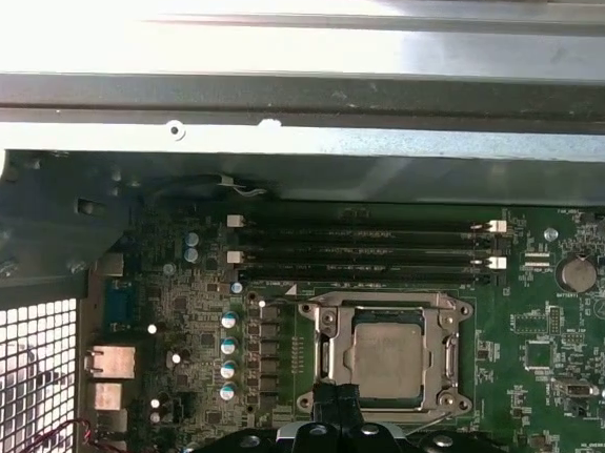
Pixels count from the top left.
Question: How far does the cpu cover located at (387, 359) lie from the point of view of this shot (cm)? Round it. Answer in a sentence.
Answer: Along the camera's viewing axis, the cpu cover located at (387, 359) is 23 cm out.

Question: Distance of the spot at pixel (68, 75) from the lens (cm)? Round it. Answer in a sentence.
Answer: The distance between the lens and the spot at pixel (68, 75) is 10 cm.

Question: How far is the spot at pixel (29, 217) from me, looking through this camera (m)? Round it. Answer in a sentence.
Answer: Along the camera's viewing axis, the spot at pixel (29, 217) is 0.13 m out.

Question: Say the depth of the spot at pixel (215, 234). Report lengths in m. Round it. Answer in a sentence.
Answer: In this image, the depth of the spot at pixel (215, 234) is roughly 0.25 m.

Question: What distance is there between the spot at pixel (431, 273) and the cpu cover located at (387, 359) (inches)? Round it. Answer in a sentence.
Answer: From the spot at pixel (431, 273) to the cpu cover located at (387, 359) it is 2 in.

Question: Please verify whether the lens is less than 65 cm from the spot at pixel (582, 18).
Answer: Yes.

